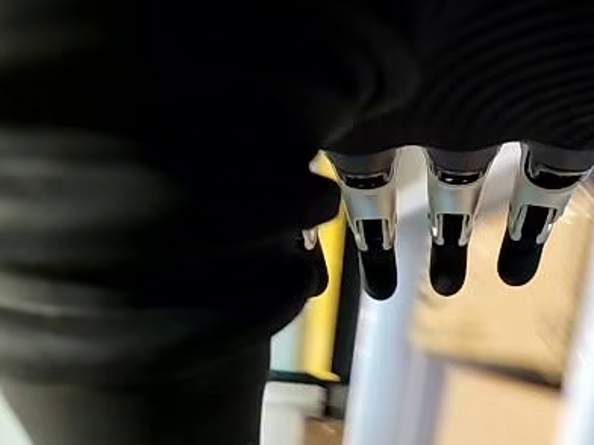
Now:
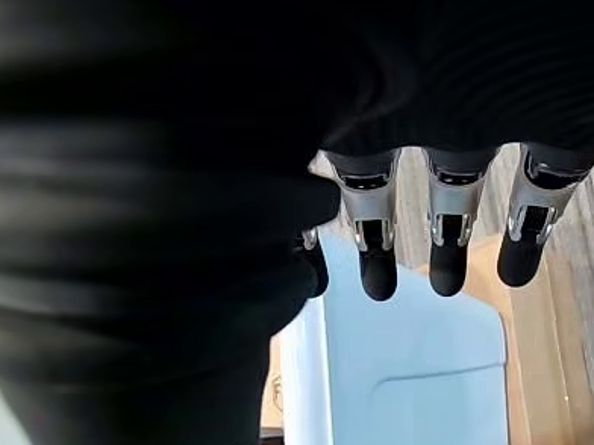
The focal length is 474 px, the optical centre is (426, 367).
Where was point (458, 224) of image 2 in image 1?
on the gripper
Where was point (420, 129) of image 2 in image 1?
on the gripper
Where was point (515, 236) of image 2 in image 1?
on the gripper
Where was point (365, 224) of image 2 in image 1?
on the gripper
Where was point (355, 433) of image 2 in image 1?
out of view
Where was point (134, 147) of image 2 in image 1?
on the gripper
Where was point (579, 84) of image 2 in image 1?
on the gripper
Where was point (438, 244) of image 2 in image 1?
on the gripper
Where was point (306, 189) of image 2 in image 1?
on the gripper
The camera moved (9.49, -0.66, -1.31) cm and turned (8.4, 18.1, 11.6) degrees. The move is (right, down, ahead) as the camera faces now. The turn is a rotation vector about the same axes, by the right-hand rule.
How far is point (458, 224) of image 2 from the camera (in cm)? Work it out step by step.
Same point in image 1: it moves with the camera, so can't triangulate
Depth ≈ 16.1 cm
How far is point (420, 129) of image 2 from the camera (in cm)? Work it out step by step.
Same point in image 1: it moves with the camera, so can't triangulate
Depth ≈ 8.1 cm
